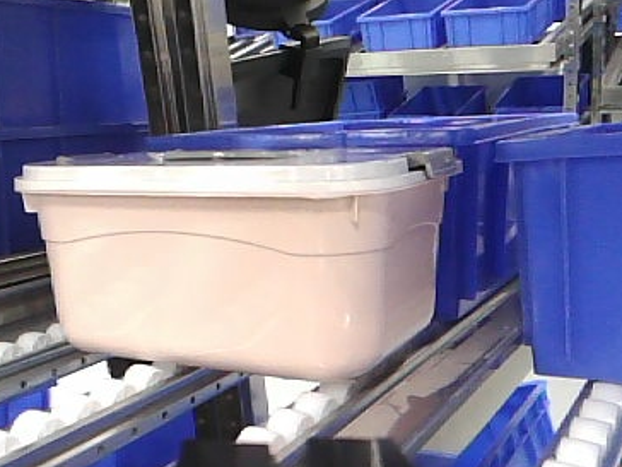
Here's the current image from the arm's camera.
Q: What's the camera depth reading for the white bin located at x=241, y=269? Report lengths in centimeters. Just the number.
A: 58.0
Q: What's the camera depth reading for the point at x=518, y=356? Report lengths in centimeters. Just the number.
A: 64.2
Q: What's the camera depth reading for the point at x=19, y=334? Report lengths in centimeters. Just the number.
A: 79.2
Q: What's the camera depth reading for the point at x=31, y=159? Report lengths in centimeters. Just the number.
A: 104.0
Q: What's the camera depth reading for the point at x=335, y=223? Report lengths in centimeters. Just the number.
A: 55.2
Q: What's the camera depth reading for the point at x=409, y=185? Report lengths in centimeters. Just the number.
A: 57.9
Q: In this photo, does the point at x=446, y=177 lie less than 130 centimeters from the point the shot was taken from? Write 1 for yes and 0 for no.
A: 1
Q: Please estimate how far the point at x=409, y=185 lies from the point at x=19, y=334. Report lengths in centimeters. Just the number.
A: 42.3
